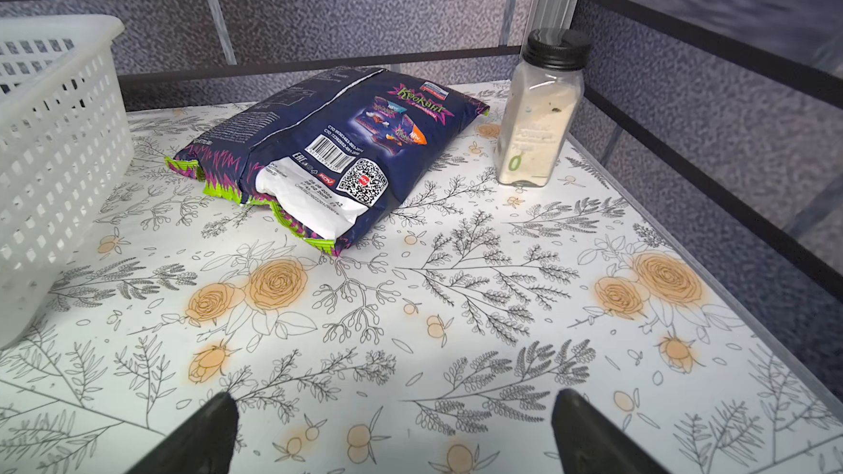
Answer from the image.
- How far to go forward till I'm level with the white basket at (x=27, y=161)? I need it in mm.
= 113
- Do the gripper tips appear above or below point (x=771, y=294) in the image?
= Below.
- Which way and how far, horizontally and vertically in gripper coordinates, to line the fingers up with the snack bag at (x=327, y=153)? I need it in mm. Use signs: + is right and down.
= -51, -22
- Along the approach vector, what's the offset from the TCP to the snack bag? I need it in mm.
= 185
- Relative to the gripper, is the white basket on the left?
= Yes.
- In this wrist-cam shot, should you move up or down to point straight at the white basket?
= up
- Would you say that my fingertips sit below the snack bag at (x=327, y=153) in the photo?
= Yes.
